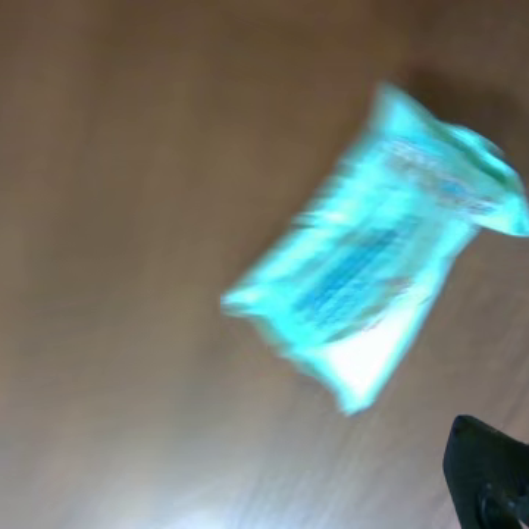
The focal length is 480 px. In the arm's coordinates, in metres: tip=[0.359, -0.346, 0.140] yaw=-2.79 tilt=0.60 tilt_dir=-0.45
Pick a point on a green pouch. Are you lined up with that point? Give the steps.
Green pouch: pixel (335, 294)
Where the gripper would land, going straight down: (340, 341)
Offset right in the image ≈ -0.002 m
Offset up in the image ≈ 0.021 m
Image right, in the arm's axes = (cos(yaw), sin(yaw)) = (cos(-2.79), sin(-2.79)) = (-0.939, -0.344)
Image up, in the arm's axes = (-sin(yaw), cos(yaw)) = (0.344, -0.939)
Move = offset right * image right + offset up * image up = -0.002 * (-0.939, -0.344) + 0.021 * (0.344, -0.939) = (0.009, -0.019) m
Target = tip + move = (0.359, -0.346) + (0.009, -0.019) = (0.368, -0.365) m
Distance to move = sqrt(0.009^2 + (-0.019)^2) = 0.021 m
Lined up (within 0.02 m)? 0.021 >= 0.02, so no
